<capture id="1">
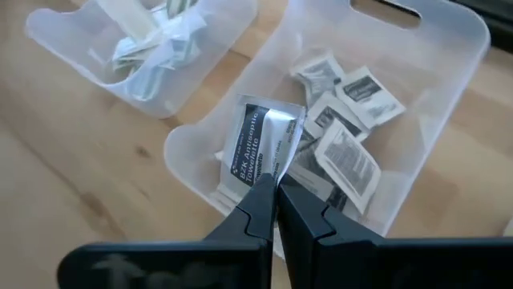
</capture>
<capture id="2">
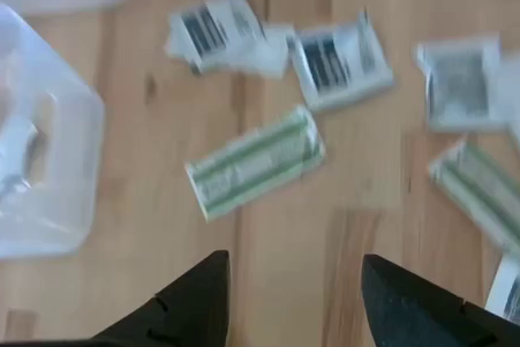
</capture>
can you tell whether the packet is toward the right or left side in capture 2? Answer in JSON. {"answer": "right"}
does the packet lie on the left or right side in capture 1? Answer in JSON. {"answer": "right"}
